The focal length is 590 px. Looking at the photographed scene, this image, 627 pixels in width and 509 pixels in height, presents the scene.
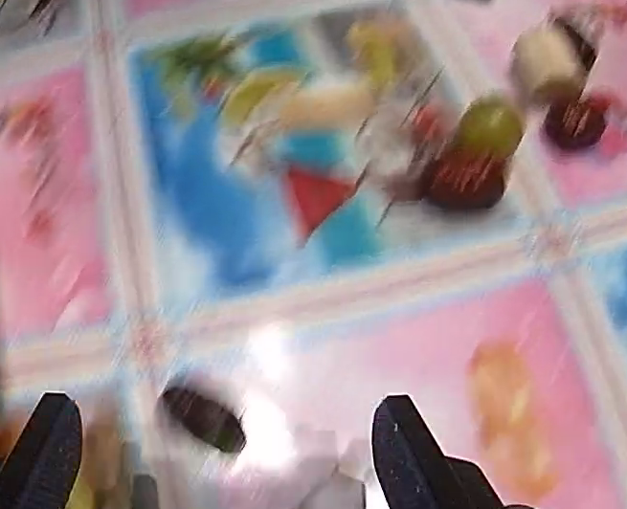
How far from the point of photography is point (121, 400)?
177mm

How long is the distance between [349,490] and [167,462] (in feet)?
0.184

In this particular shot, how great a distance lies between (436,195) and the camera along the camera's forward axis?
0.205 metres

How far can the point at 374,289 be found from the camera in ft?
0.647

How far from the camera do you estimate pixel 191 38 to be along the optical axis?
0.803ft

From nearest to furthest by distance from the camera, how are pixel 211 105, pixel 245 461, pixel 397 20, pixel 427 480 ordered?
pixel 427 480 → pixel 245 461 → pixel 211 105 → pixel 397 20

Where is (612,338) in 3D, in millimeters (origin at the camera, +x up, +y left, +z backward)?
(-30, -108, -192)

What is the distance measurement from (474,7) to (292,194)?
5.51 inches

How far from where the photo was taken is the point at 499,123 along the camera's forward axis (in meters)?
0.207

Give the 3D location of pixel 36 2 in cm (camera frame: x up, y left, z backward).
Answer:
(13.0, 13.7, -25.7)

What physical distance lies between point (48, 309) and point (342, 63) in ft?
0.503

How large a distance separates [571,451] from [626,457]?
0.075 ft

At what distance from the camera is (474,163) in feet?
0.662

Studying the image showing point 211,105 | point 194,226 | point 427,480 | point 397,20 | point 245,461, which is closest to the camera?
point 427,480

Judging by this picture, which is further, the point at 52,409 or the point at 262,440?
the point at 262,440

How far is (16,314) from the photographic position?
0.613ft

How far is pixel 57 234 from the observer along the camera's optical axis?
20.1cm

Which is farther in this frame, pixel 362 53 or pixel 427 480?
pixel 362 53

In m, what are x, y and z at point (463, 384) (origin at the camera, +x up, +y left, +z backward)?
(-0.041, -0.049, -0.184)

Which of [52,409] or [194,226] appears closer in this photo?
[52,409]

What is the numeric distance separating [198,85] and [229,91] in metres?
0.013

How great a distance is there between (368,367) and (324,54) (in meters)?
0.134

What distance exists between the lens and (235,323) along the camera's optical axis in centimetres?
19.0
